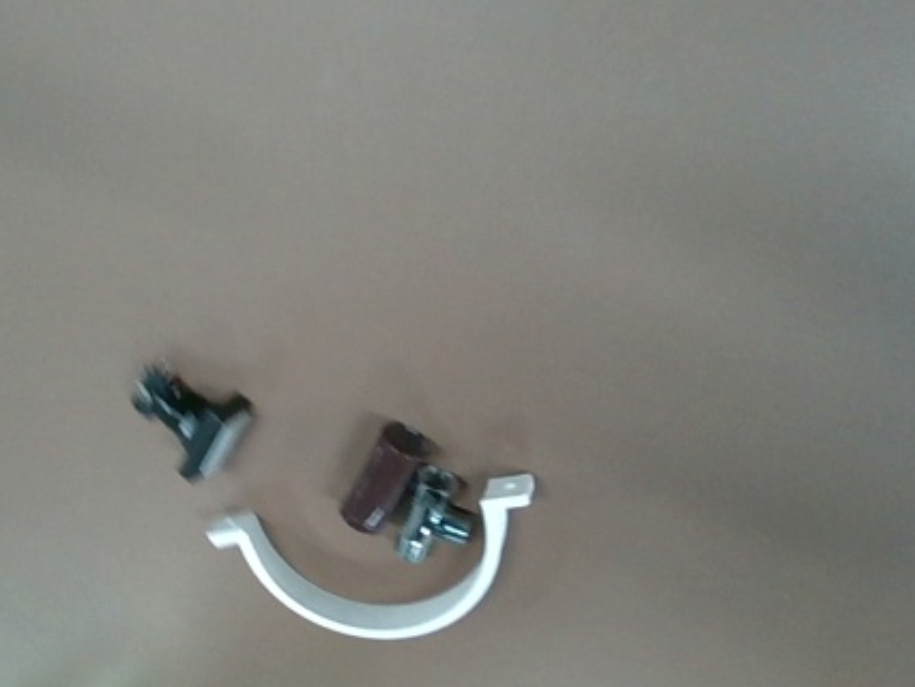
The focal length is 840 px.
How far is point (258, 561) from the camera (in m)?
0.514
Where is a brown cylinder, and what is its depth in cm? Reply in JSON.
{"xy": [402, 447], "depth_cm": 45.7}
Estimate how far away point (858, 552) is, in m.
0.449
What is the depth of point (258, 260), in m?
0.444
